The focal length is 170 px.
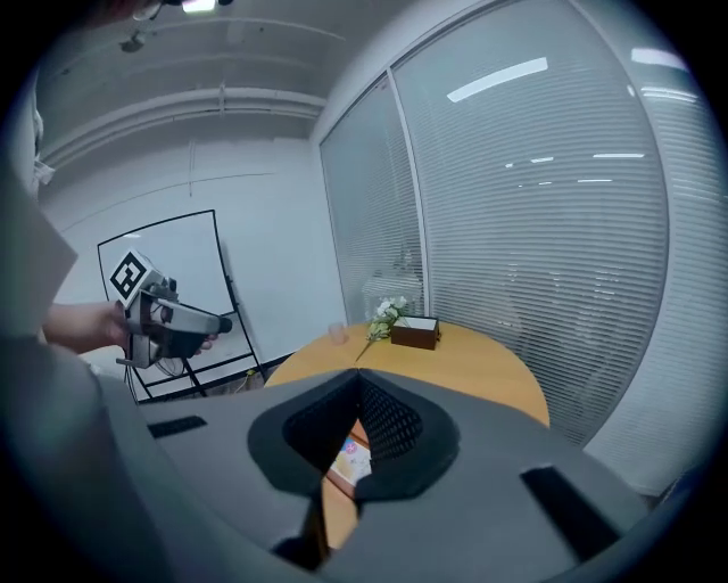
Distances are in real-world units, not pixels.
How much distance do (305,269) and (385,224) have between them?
1.098 m

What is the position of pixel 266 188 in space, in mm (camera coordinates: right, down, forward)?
(-1019, -1063, 1543)

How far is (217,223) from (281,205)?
2.254ft

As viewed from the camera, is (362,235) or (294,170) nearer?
(362,235)

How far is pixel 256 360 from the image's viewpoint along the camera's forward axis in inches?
57.17

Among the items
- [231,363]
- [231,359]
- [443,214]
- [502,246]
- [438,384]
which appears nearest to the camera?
[438,384]

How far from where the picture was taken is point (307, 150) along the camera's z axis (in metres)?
1.677

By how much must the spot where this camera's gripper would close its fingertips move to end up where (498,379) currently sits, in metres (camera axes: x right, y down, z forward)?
(0.470, 0.258, 0.346)

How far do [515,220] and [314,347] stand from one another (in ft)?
3.550

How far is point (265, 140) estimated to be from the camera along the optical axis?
1.428 m

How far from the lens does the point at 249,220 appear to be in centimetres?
151.2

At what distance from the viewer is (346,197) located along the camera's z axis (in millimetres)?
1412

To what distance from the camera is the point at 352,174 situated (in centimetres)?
126.2

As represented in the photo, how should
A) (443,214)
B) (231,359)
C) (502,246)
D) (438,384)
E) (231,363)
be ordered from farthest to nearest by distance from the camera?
(231,363) → (231,359) → (443,214) → (502,246) → (438,384)

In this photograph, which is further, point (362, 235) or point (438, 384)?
point (362, 235)

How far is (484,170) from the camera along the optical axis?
0.555 meters

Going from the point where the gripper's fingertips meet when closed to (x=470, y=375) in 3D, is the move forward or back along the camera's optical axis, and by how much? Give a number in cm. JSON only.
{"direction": "forward", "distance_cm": 40.4}

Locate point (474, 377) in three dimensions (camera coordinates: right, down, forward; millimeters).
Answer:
(390, 310, 494)

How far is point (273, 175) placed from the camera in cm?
155.2

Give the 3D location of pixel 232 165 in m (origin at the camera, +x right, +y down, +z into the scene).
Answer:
(-1.363, -1.287, 1.317)

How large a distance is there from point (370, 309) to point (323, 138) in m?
1.793

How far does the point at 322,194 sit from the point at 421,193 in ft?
4.092

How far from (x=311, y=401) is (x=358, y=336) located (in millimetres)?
861

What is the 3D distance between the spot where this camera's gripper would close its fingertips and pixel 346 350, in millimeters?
733

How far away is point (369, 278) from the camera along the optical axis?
1.455 metres

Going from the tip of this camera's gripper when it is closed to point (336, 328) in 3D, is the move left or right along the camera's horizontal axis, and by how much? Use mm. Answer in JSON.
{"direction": "left", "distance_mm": 124}

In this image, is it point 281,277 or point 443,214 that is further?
point 281,277
